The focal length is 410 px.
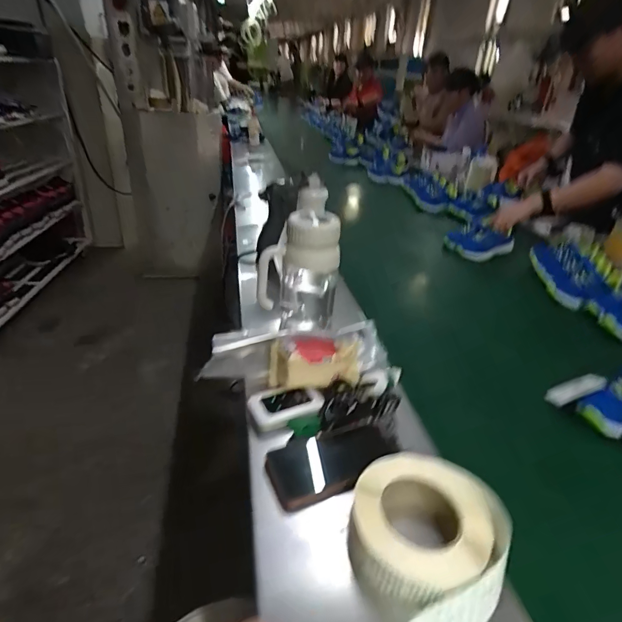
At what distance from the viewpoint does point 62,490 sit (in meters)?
1.27

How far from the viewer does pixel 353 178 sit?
2.20 m

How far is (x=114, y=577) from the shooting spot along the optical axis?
1045mm

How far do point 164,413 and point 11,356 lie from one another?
0.67 m

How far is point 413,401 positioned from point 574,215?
1.03 m

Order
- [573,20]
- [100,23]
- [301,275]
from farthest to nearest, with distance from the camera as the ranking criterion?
[100,23]
[573,20]
[301,275]

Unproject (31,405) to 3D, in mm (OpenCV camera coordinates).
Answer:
(-1092, 369, 1621)

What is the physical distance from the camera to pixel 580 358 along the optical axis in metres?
0.98

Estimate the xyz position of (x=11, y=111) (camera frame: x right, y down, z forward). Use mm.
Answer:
(-1170, -779, 1622)

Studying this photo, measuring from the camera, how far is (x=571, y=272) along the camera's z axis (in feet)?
3.44

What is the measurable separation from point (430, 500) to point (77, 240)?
94.36 inches

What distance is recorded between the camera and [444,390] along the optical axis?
1049mm

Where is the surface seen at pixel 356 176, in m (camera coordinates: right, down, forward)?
(0.240, -0.708, 2.184)

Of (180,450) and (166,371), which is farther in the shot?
(166,371)

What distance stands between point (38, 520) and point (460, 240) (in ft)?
4.88

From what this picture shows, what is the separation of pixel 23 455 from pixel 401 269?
1.62m

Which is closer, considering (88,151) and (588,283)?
(588,283)

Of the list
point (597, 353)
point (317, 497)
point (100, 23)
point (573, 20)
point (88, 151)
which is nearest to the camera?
point (317, 497)

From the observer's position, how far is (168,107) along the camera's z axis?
199.2cm

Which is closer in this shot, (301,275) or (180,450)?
(301,275)

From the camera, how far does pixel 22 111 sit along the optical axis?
5.629 ft

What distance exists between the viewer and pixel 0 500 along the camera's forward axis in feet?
3.95

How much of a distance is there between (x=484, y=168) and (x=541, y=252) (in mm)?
906
